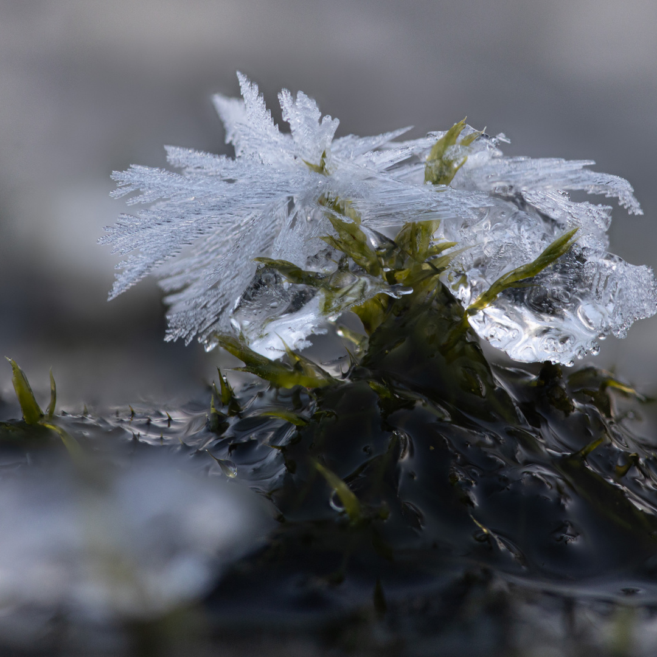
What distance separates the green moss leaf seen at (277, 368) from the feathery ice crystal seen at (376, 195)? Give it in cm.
About 0.6 cm.

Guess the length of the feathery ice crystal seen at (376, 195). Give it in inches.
My estimate is 0.6 in.

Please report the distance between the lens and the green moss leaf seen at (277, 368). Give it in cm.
It's about 2.8 cm away.

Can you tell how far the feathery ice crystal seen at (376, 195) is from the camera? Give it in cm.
The feathery ice crystal seen at (376, 195) sits about 2.8 cm away.

